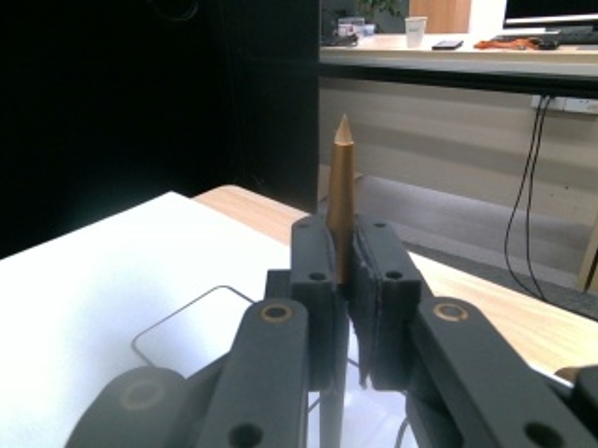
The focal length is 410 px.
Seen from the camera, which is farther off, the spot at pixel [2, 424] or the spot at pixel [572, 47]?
The spot at pixel [572, 47]
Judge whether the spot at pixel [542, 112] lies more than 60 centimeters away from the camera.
Yes
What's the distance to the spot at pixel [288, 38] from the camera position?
129.2 centimeters
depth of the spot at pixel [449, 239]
164.2 centimeters
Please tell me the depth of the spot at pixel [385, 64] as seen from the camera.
110.4 centimeters
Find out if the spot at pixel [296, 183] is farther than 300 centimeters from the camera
No
